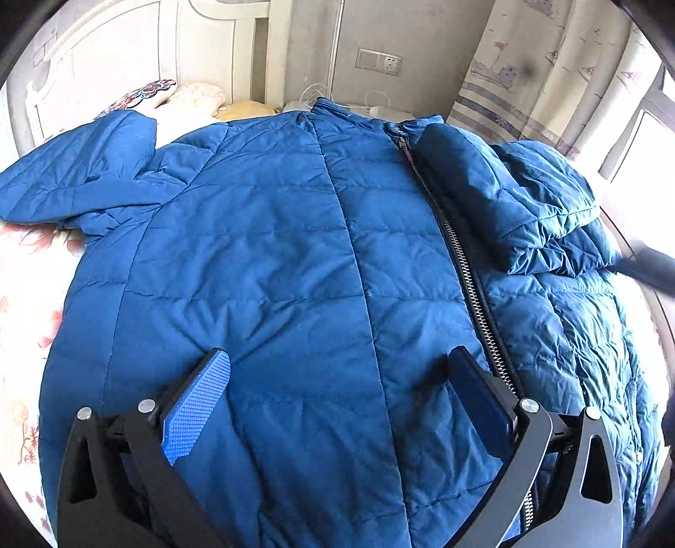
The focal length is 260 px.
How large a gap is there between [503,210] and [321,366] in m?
0.150

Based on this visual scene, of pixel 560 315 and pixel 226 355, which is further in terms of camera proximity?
pixel 560 315

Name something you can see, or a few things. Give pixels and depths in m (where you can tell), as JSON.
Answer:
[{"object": "floral bed", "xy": [25, 295]}, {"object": "blue jacket", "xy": [295, 261], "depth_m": 0.136}]

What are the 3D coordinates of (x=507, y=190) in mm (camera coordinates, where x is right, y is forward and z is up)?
(125, 157, 66)

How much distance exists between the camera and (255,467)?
77 millimetres

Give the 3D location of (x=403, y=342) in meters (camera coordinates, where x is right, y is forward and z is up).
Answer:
(0.029, 0.113, -0.029)

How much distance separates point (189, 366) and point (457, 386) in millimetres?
114

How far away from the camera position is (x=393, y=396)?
9.8cm

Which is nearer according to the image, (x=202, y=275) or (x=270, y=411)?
(x=270, y=411)

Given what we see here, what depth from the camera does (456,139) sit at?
18.4 cm

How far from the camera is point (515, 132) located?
56.0 centimetres

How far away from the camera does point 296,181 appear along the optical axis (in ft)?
0.602

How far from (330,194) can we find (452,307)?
0.364ft

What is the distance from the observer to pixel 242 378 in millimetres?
98

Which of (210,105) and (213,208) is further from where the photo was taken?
(210,105)

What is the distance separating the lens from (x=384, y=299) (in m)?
0.128

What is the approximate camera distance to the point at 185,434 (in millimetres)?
64

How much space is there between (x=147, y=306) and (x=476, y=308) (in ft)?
0.585
